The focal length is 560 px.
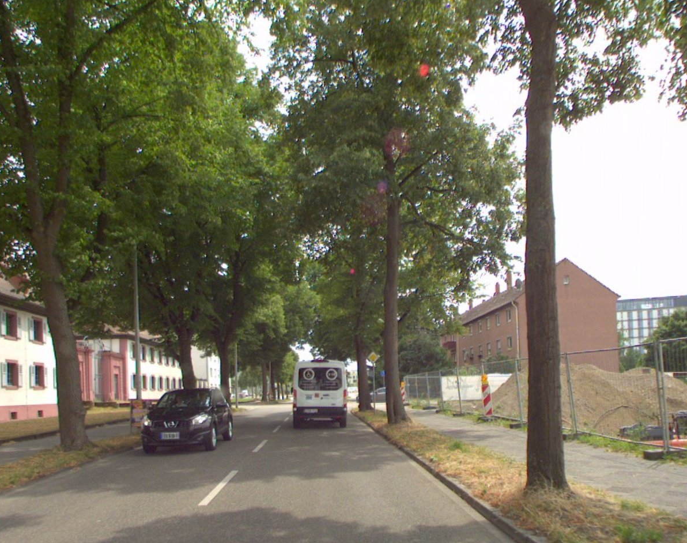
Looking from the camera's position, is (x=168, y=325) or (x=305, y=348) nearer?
(x=168, y=325)

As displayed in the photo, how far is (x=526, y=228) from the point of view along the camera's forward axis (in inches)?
269

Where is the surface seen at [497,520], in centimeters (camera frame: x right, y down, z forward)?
(165, 261, 569)

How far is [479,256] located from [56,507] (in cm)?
1459

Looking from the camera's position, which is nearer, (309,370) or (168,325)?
(309,370)

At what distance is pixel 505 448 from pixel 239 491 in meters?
6.19

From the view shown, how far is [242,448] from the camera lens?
13493 millimetres

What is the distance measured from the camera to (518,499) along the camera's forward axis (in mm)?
5907

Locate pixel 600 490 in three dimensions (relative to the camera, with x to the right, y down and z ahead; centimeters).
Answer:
(304, 255, 645)

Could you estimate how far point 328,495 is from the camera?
7.34 metres

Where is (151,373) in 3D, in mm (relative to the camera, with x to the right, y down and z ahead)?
(-21061, 10906, 59118)

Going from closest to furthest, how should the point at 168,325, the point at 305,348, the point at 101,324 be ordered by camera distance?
the point at 168,325
the point at 101,324
the point at 305,348

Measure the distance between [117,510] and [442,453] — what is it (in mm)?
6338

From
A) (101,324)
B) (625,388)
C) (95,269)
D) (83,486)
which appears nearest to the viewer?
(83,486)

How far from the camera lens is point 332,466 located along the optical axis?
1015cm

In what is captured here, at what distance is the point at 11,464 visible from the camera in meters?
10.4

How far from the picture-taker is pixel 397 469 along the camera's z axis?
974 cm

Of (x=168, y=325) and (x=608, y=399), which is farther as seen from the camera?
(x=608, y=399)

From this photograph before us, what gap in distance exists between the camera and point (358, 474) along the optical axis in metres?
9.22

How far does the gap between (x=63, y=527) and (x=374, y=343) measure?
24.0 metres

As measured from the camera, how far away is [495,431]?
15422mm

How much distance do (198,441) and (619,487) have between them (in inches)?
377

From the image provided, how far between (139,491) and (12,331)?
98.1 feet
